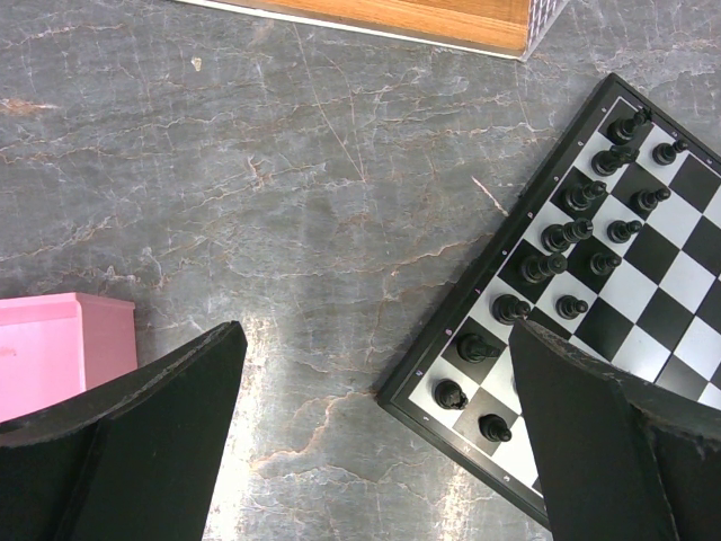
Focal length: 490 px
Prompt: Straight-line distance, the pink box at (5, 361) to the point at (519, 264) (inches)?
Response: 12.6 inches.

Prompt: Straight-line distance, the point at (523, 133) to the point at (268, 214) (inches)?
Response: 7.3 inches.

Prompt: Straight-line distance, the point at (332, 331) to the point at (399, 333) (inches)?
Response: 1.7 inches.

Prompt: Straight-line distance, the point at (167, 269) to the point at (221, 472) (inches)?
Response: 5.1 inches.

